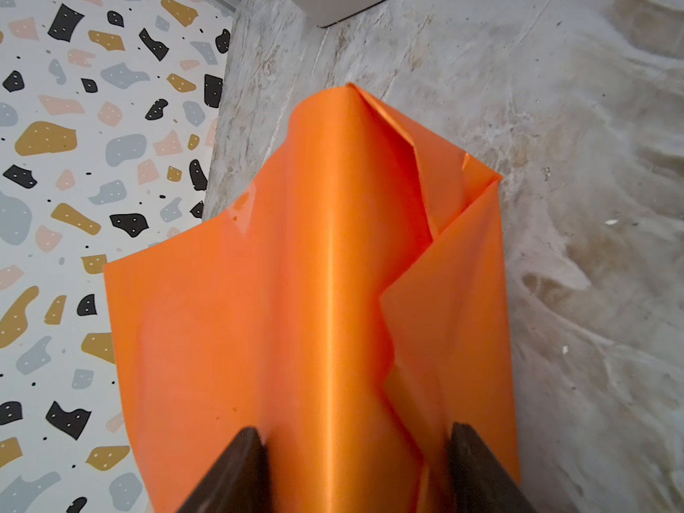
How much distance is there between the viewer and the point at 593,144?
0.113 m

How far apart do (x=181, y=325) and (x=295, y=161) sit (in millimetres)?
105

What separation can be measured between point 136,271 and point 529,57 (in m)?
0.216

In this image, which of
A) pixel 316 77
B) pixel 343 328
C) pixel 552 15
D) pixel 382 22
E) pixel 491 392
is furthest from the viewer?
pixel 316 77

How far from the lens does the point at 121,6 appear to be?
1.730ft

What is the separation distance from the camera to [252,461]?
0.272 feet

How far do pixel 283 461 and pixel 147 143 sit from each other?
0.554 metres

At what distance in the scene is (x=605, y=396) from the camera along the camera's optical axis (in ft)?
0.317

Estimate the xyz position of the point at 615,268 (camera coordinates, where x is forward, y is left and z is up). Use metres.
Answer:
(0.101, -0.084, -0.003)

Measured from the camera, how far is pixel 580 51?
0.122 m

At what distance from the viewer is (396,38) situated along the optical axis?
0.703 ft

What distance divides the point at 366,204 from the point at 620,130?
9.4 cm

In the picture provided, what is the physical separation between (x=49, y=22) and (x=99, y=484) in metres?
0.547

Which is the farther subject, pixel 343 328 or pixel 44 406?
pixel 44 406

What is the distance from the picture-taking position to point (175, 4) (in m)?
0.574

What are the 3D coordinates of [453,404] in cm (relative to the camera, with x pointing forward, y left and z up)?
(8.8, -2.9, -3.6)

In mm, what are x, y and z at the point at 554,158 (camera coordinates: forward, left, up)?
(122, -79, 34)

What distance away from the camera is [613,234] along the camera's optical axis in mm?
103

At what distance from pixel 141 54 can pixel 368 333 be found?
0.627 meters

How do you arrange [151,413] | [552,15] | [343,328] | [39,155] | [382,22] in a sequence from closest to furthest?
1. [343,328]
2. [552,15]
3. [151,413]
4. [382,22]
5. [39,155]

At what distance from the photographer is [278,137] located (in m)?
0.332

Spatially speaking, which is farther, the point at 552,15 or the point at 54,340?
the point at 54,340

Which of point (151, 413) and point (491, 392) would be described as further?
point (151, 413)
